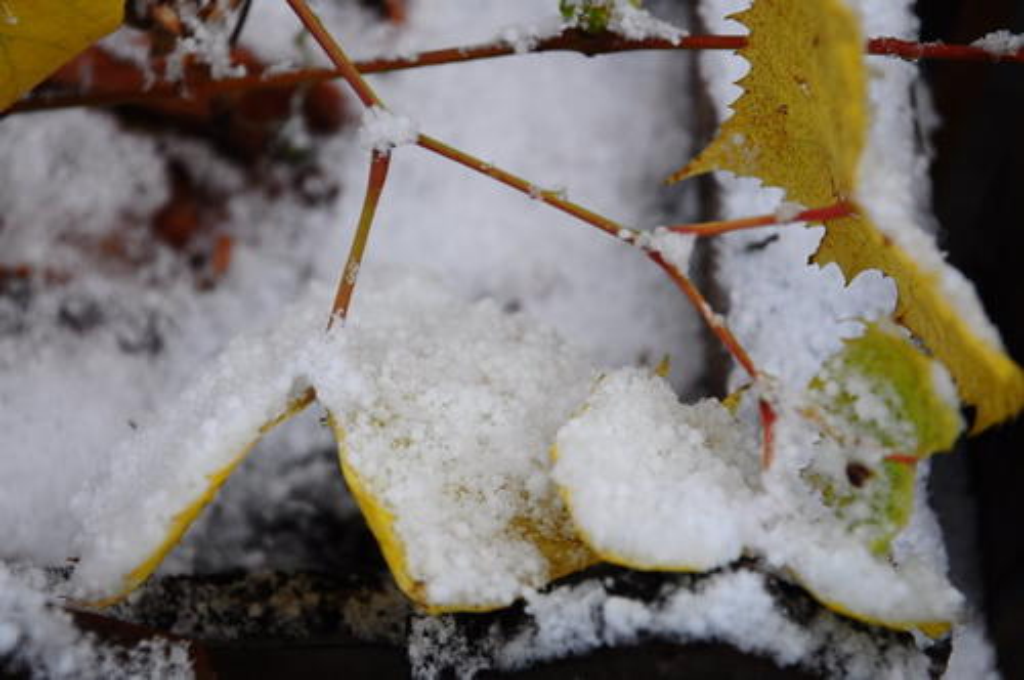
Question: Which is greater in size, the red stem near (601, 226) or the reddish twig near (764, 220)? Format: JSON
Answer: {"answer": "red stem"}

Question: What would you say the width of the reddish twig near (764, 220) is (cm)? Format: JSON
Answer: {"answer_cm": 0.2}

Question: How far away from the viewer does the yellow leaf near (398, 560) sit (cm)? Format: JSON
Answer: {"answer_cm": 29.2}

